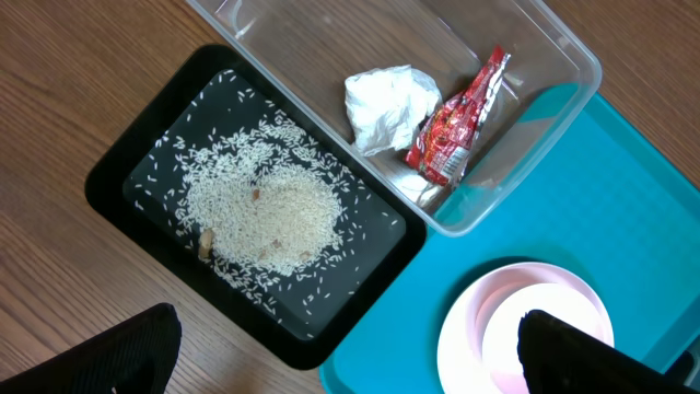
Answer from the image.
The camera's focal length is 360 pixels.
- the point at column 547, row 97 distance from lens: 0.329 metres
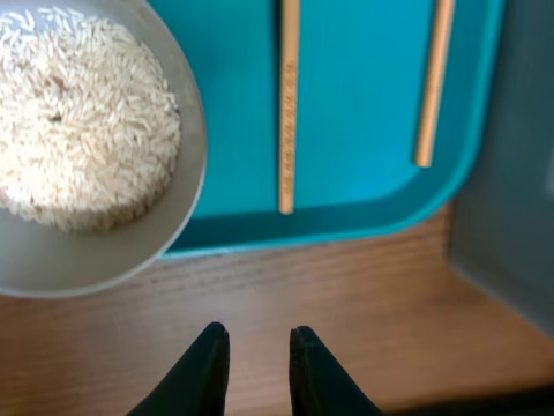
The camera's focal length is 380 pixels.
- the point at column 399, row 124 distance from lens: 0.193 metres
